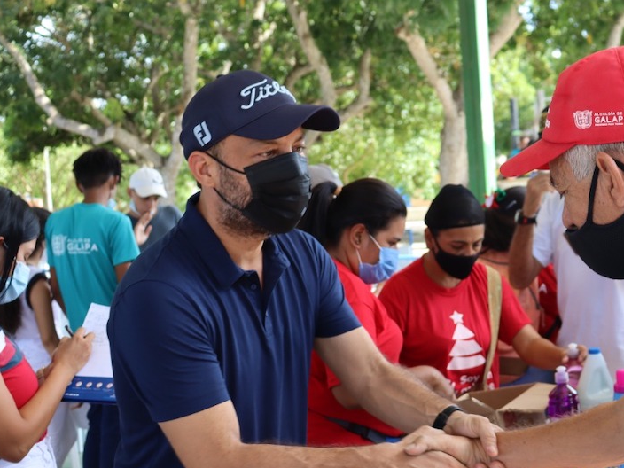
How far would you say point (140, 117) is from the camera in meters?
15.9

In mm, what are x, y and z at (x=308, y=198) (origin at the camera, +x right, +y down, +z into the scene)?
(-10, -96, 2415)

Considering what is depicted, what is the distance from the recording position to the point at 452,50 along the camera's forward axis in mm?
14734

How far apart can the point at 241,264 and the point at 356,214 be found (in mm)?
1486

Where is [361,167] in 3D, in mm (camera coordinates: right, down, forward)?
(1296, -1758, 23732)

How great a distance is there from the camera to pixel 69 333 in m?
5.30

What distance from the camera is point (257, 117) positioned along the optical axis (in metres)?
2.24

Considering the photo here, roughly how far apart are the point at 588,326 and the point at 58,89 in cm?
1239

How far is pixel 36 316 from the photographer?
5.28 meters

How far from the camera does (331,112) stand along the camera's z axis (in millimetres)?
2399

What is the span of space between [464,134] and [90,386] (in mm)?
11115

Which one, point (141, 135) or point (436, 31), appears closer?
point (436, 31)

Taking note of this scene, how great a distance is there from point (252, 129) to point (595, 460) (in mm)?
1136

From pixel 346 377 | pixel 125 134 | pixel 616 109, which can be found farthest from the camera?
pixel 125 134

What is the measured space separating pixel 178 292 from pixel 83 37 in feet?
44.3

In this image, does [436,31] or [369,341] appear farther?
[436,31]

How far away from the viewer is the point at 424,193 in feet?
87.5

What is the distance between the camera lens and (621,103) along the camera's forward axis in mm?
1513

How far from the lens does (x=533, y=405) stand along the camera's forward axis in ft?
11.1

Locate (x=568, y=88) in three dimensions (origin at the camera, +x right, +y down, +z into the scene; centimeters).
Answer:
(46, -26, 160)

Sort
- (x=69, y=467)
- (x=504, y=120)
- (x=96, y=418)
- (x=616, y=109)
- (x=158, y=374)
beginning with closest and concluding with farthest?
(x=616, y=109) → (x=158, y=374) → (x=96, y=418) → (x=69, y=467) → (x=504, y=120)

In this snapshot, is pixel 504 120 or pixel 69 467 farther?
pixel 504 120

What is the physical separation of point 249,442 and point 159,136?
14.6m
